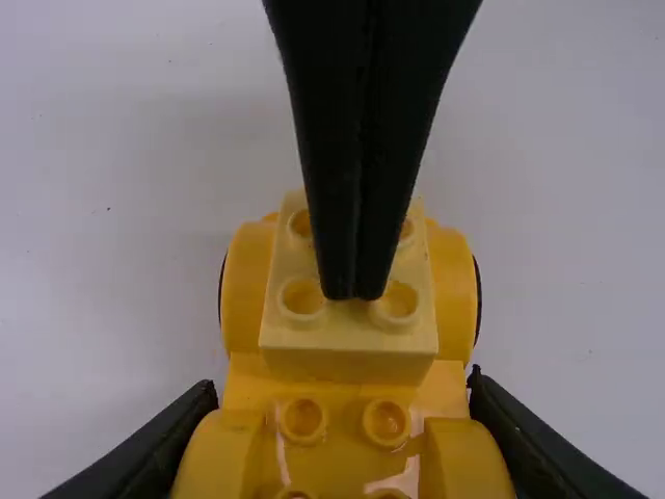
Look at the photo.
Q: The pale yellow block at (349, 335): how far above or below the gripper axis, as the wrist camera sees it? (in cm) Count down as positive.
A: -2.8
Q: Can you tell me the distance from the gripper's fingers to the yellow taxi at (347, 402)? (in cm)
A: 1.6
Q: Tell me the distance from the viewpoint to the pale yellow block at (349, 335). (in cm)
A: 7.2
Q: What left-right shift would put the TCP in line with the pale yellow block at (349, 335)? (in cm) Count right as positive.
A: 0.1
